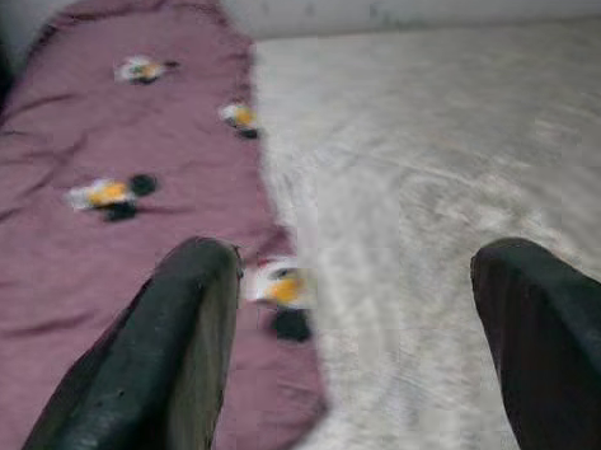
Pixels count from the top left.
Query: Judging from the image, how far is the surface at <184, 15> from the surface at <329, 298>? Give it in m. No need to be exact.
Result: ~0.90 meters
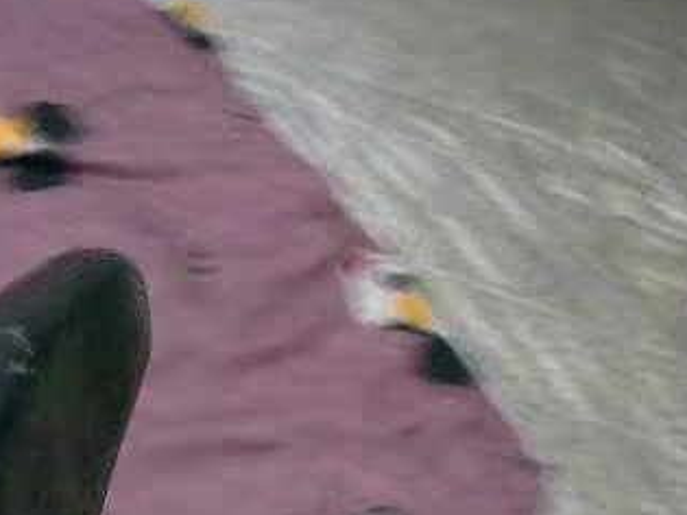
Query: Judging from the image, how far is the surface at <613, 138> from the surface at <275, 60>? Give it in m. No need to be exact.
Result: ~0.37 meters
